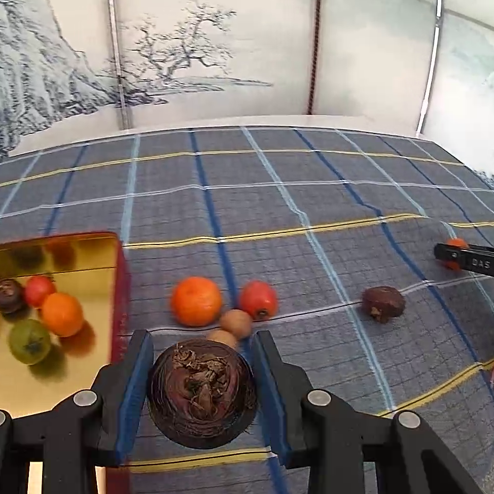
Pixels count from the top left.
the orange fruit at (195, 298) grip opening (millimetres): 41
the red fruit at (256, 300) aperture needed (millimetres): 34
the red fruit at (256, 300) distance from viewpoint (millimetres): 244
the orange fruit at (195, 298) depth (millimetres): 241
